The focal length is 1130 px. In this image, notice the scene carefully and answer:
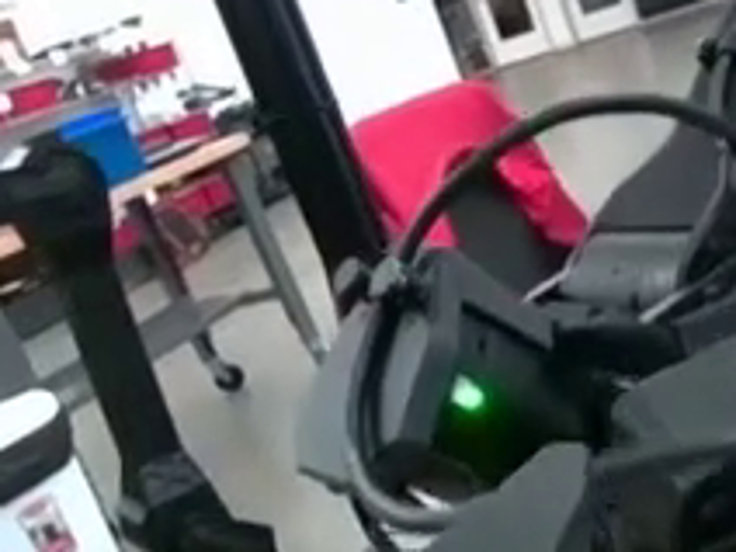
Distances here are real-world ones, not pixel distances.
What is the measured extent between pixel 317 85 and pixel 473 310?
353 mm

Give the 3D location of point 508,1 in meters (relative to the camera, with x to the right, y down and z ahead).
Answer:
(0.648, -1.238, 5.095)

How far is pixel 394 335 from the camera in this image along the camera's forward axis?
1.091 ft

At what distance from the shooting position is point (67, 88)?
525.0 centimetres

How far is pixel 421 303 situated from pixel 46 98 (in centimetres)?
511.5

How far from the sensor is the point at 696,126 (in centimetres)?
38.8

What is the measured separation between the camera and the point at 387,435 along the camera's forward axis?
0.309 metres

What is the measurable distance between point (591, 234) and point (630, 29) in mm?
4972

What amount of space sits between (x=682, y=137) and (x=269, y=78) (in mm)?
307

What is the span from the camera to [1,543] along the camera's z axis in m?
2.846

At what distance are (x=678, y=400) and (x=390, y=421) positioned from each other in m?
0.080

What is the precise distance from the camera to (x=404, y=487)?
317 mm

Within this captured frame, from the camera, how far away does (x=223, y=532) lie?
861mm

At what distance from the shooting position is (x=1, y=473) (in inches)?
109.81

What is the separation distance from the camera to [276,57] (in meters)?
0.649

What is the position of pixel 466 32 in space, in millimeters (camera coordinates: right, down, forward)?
(458, -1081, 5061)

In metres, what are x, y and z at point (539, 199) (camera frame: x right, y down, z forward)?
(0.265, -0.116, 1.702)
